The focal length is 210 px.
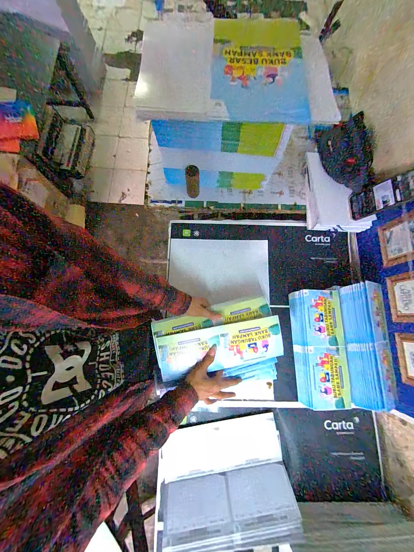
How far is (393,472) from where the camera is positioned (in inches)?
21.29

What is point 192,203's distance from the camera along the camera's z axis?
68.9 centimetres

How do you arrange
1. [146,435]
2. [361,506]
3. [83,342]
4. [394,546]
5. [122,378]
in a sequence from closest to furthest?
[83,342], [122,378], [146,435], [394,546], [361,506]

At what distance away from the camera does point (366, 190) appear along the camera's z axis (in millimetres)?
601

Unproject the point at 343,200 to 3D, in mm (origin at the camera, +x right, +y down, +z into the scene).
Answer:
(419, -233, 640)

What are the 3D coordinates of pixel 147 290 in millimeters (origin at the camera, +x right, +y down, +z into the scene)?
(-133, 33, 470)

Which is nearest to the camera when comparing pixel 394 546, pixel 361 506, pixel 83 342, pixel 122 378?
pixel 83 342

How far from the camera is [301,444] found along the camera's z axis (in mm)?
616

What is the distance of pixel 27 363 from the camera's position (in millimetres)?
217

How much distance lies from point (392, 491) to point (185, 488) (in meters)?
0.524

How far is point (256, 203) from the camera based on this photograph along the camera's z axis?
718mm

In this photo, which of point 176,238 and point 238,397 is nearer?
point 238,397

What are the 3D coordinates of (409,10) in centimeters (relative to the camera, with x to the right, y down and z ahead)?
(55.7, -73.0, 57.3)

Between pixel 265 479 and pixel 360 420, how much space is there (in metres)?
0.315

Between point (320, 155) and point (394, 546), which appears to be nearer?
point (394, 546)

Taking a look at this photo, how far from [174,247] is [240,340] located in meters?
0.369

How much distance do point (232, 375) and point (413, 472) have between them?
0.489m

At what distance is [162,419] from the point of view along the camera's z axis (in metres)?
0.408

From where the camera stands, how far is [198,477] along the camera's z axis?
1.781ft

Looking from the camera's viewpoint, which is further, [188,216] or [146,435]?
[188,216]

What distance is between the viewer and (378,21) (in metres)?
0.651

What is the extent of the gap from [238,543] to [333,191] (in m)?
0.929

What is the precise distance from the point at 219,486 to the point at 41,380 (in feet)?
1.838
